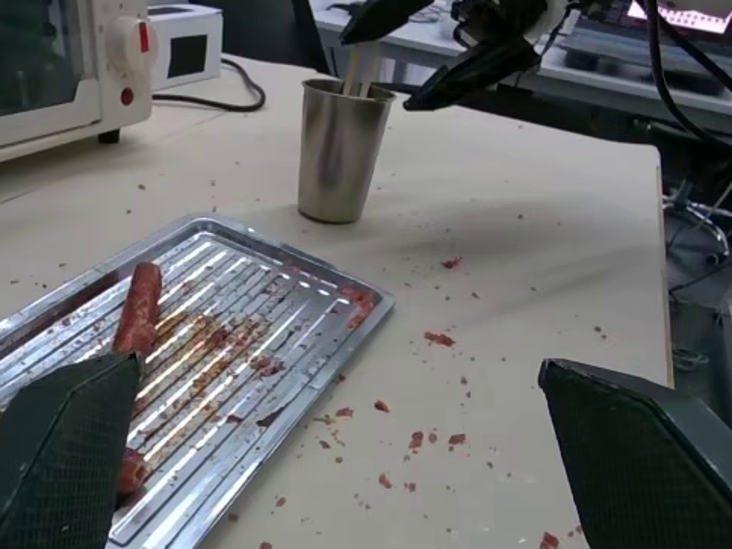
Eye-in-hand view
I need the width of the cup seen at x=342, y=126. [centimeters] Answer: 5.0
